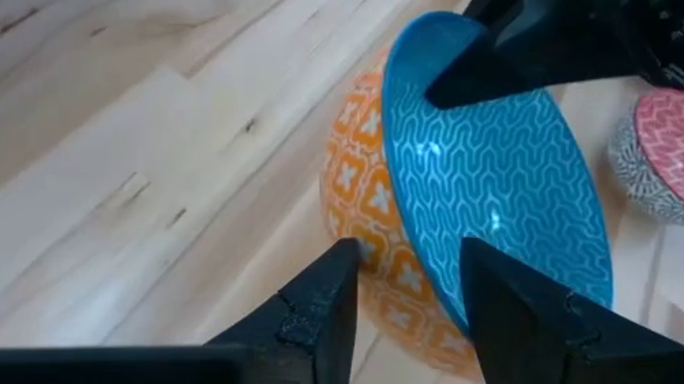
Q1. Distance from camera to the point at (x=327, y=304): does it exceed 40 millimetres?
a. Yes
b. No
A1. a

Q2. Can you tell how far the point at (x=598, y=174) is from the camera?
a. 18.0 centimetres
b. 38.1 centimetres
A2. b

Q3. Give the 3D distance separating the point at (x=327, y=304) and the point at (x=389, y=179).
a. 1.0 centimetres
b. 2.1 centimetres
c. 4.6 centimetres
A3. c

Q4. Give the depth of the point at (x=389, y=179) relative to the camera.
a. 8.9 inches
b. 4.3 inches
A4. b

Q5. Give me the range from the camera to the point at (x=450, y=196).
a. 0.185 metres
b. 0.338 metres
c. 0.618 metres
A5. a

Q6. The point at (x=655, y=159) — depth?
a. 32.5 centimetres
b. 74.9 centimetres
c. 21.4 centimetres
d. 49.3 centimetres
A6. a

